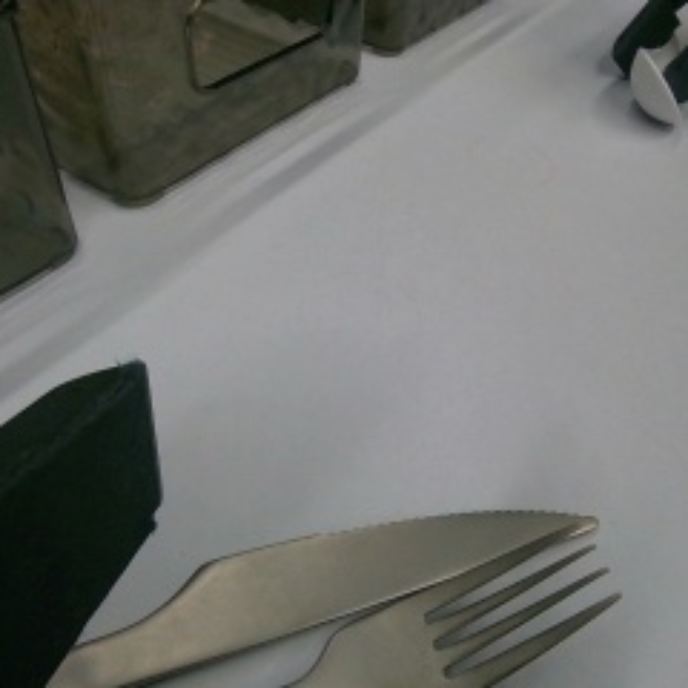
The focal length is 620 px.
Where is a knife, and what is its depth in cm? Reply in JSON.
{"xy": [270, 591], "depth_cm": 14.1}
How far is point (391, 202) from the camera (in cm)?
24.8
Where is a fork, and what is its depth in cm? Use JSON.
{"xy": [402, 649], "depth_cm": 13.6}
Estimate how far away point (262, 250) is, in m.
0.220
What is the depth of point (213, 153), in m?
0.243
